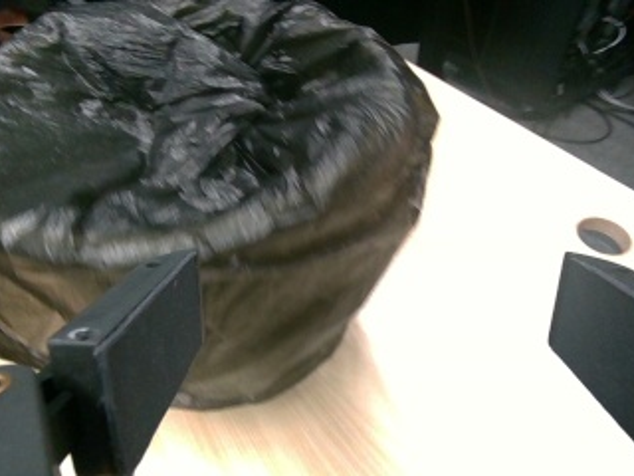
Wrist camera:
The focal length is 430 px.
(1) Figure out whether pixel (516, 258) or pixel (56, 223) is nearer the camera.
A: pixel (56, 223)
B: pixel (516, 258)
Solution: A: pixel (56, 223)
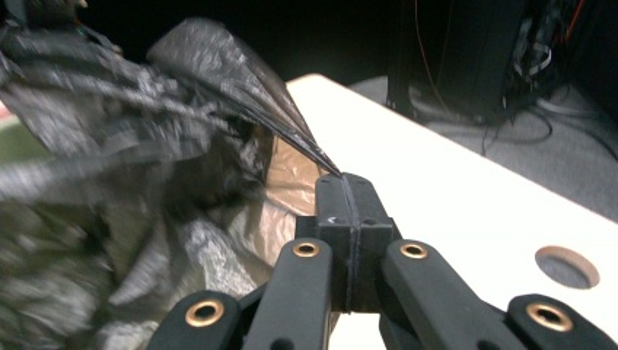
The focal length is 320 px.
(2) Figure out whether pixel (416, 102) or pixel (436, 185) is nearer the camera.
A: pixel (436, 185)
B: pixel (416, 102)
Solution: A: pixel (436, 185)
